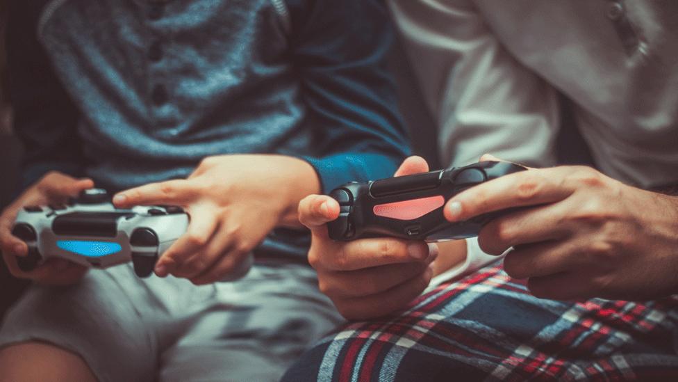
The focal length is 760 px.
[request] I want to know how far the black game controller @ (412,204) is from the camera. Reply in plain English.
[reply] Maybe 0.562 meters.
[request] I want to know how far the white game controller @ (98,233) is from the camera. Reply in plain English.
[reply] The camera is 0.666 meters from the white game controller @ (98,233).
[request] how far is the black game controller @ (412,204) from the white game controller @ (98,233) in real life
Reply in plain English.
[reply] Straight line: 0.285 meters.
